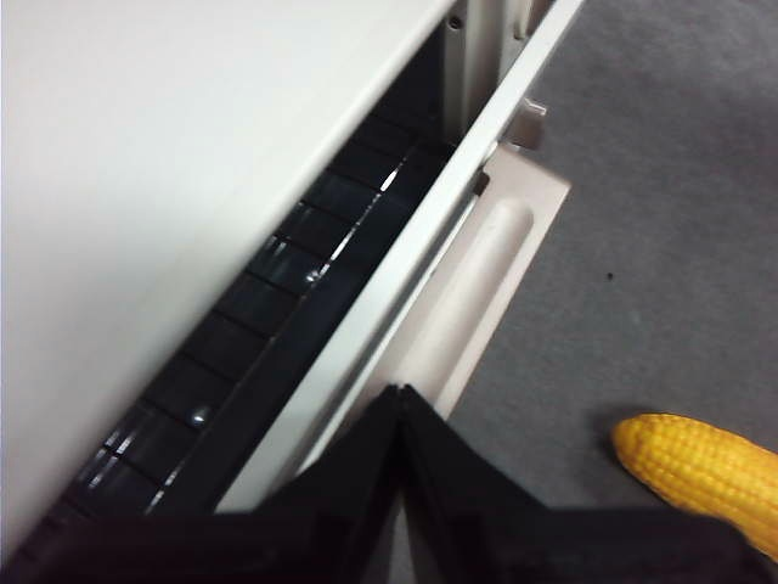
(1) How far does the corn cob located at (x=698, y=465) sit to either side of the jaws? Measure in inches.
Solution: right 5.4 inches
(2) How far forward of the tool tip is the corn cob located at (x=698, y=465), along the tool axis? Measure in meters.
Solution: ~0.107 meters
